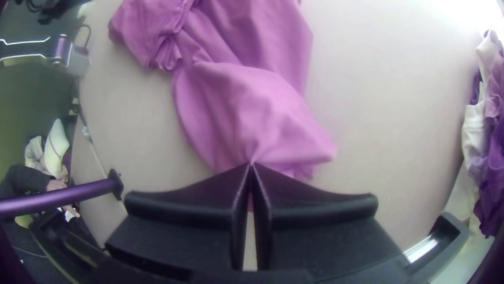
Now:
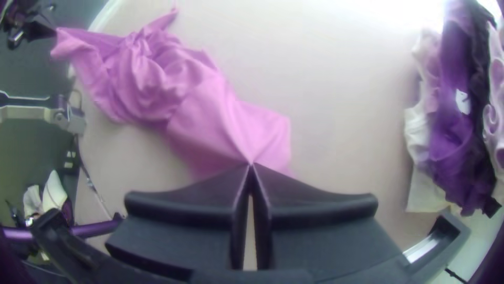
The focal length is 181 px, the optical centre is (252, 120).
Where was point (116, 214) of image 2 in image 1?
[112, 171]
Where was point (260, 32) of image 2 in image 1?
out of view
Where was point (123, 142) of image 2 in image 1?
[127, 82]
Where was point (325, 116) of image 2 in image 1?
[398, 84]
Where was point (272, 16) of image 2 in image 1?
out of view
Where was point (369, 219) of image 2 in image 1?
on the gripper
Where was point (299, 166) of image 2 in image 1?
[363, 140]
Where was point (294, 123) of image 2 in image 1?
[365, 83]
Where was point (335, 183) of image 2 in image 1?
[395, 168]
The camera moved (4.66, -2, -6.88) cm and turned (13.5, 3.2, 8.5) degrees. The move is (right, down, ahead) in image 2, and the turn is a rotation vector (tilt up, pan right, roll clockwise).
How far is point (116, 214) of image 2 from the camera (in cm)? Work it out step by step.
In image 1: (112, 171)
Lens distortion: too large to triangulate
Depth ≈ 27.4 cm
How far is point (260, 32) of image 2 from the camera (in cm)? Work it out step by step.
In image 1: out of view, so can't triangulate
Depth ≈ 28.1 cm
